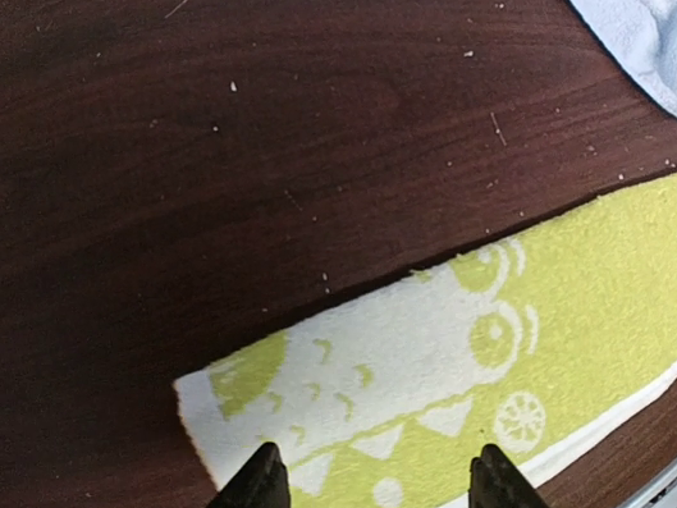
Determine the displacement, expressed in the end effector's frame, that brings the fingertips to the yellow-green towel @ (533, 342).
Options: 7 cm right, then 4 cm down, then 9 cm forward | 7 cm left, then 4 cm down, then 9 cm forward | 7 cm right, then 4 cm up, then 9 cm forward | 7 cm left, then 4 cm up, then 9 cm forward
7 cm right, then 4 cm down, then 9 cm forward
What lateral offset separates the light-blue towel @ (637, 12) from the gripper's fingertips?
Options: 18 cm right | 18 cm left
18 cm right
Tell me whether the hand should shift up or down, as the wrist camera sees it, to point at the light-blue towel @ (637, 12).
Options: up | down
up
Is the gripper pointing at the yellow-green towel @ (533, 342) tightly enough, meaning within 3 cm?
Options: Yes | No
No
